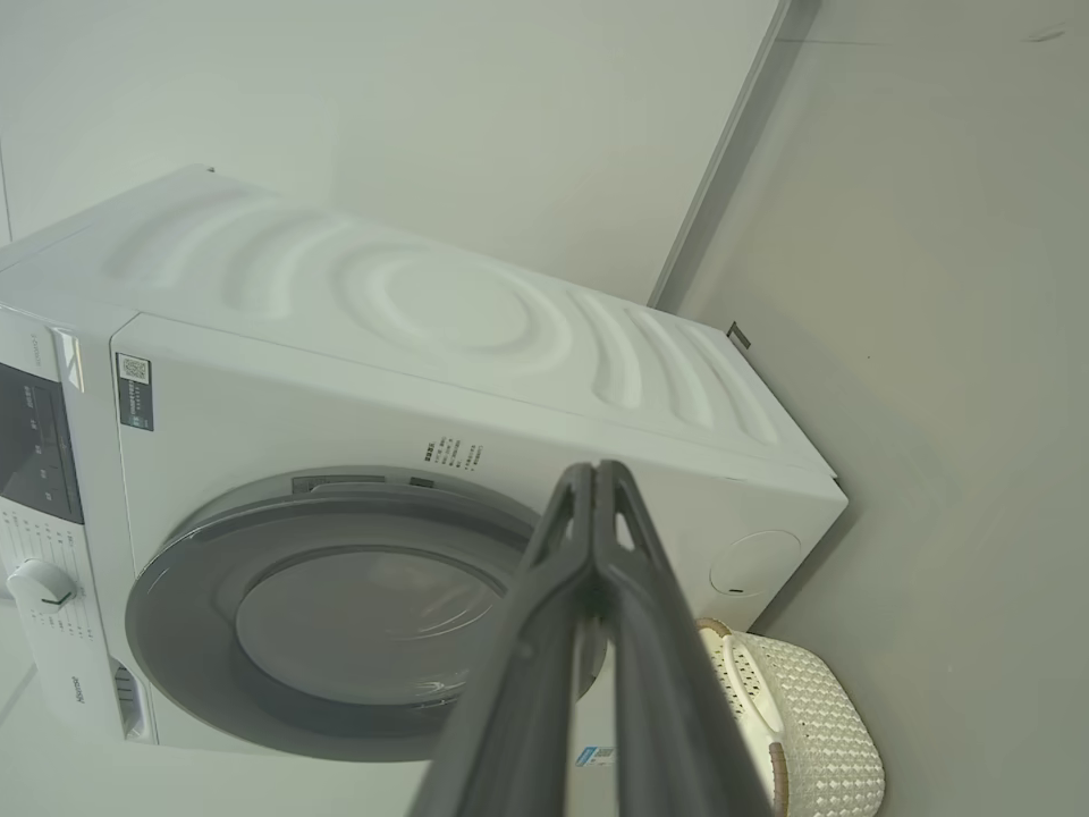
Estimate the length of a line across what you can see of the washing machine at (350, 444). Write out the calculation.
True size: about 78.4 cm
Endpoints: (8, 586), (667, 314)
Size in pixels = sqrt((667 - 8)^2 + (586 - 314)^2) = 713 px
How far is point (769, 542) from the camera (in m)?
0.611
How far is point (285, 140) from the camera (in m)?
0.887
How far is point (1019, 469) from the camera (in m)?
0.468
